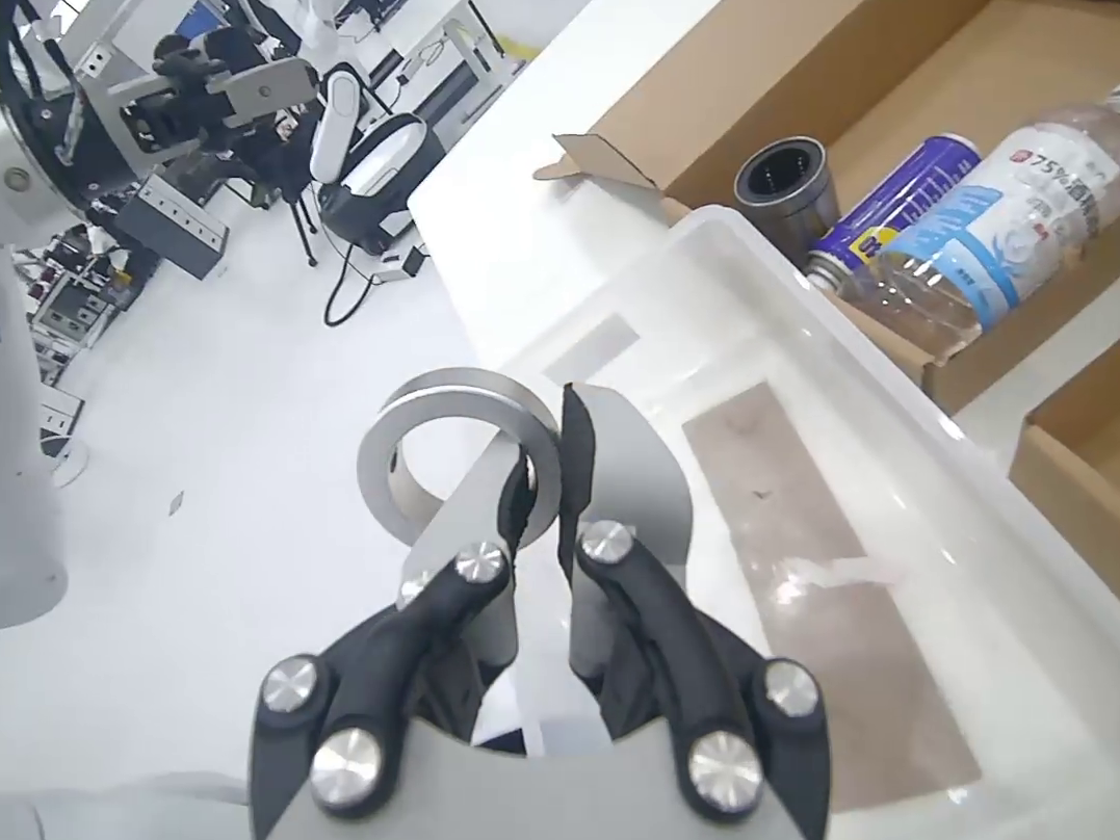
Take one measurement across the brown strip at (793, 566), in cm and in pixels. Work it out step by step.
Real size: about 21.2 cm
Endpoints: (713, 409), (910, 796)
Apparent size = sqrt((910 - 713)^2 + (796 - 409)^2) = 434 px
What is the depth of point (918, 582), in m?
0.223
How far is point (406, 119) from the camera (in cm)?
238.9
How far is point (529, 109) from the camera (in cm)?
67.2
